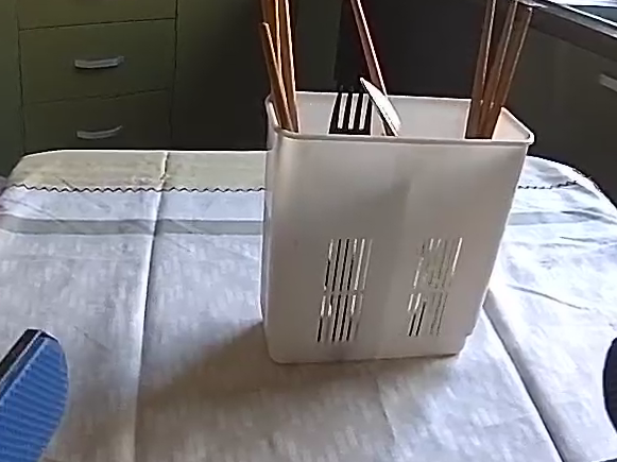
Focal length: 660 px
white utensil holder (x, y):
[393, 243]
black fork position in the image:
[353, 113]
